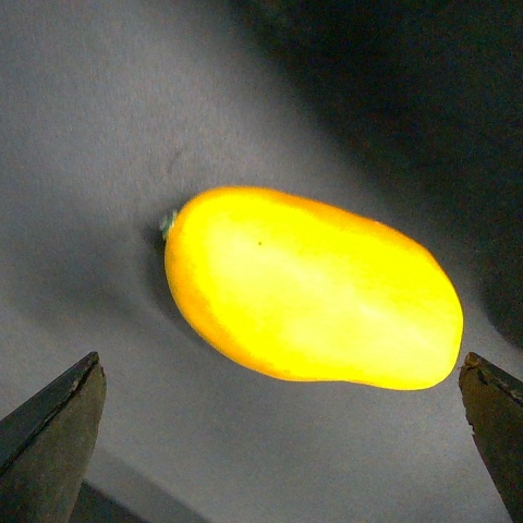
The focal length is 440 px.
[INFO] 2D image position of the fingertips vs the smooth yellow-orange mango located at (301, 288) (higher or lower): lower
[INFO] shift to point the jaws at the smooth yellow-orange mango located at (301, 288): 0.010 m to the right and 0.003 m up
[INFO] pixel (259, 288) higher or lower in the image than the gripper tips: higher
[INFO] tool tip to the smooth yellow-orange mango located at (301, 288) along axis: 0.028 m
